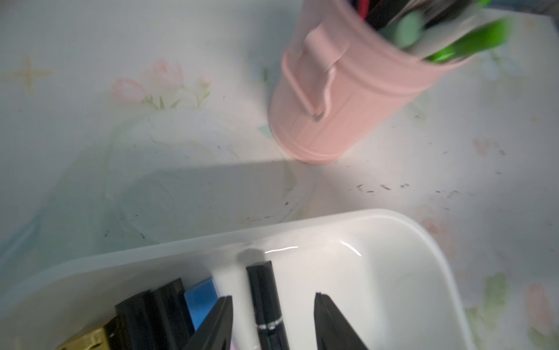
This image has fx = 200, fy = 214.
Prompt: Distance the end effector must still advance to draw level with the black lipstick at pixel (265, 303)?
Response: ~3.1 centimeters.

